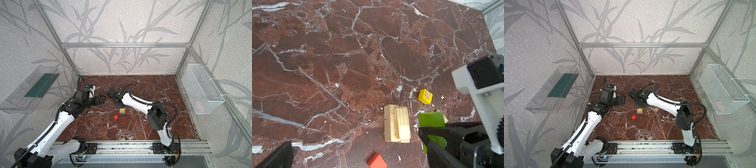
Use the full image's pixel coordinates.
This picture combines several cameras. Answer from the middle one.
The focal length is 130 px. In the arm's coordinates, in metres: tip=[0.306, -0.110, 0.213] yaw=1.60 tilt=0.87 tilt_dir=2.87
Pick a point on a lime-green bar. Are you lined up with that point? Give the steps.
Lime-green bar: at (431, 119)
Where the gripper would land if lowered straight down: (326, 135)
Offset right in the image ≈ 0.158 m
Offset up in the image ≈ 0.025 m
Image right, in the arm's axes = (cos(yaw), sin(yaw)) = (cos(1.60), sin(1.60)) = (-0.029, 1.000)
Image up, in the arm's axes = (-sin(yaw), cos(yaw)) = (-1.000, -0.029)
Move = offset right × image right + offset up × image up = 0.158 × (-0.029, 1.000) + 0.025 × (-1.000, -0.029) = (-0.030, 0.157) m
Goal = tip + move = (0.306, -0.110) + (-0.030, 0.157) = (0.276, 0.047) m
Length of the move = √((-0.030)² + 0.157²) = 0.160 m
Lined up (within 0.02 m)? 0.160 ≥ 0.02, so no
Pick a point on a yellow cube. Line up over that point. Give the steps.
Yellow cube: at (425, 96)
Where the gripper would land if lowered straight down: (326, 135)
Offset right in the image ≈ 0.260 m
Offset up in the image ≈ 0.088 m
Image right, in the arm's axes = (cos(yaw), sin(yaw)) = (cos(1.60), sin(1.60)) = (-0.029, 1.000)
Image up, in the arm's axes = (-sin(yaw), cos(yaw)) = (-1.000, -0.029)
Move = offset right × image right + offset up × image up = 0.260 × (-0.029, 1.000) + 0.088 × (-1.000, -0.029) = (-0.096, 0.257) m
Goal = tip + move = (0.306, -0.110) + (-0.096, 0.257) = (0.210, 0.147) m
Length of the move = √((-0.096)² + 0.257²) = 0.274 m
Lined up already (within 0.02 m)? 0.274 ≥ 0.02, so no
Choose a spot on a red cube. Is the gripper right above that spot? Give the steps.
Red cube: at (377, 165)
Where the gripper would land if lowered straight down: (326, 135)
Offset right in the image ≈ 0.108 m
Offset up in the image ≈ -0.057 m
Image right, in the arm's axes = (cos(yaw), sin(yaw)) = (cos(1.60), sin(1.60)) = (-0.029, 1.000)
Image up, in the arm's axes = (-sin(yaw), cos(yaw)) = (-1.000, -0.029)
Move = offset right × image right + offset up × image up = 0.108 × (-0.029, 1.000) + (-0.057) × (-1.000, -0.029) = (0.054, 0.110) m
Goal = tip + move = (0.306, -0.110) + (0.054, 0.110) = (0.360, 0.000) m
Length of the move = √(0.054² + 0.110²) = 0.123 m
Lined up (within 0.02 m)? 0.123 ≥ 0.02, so no
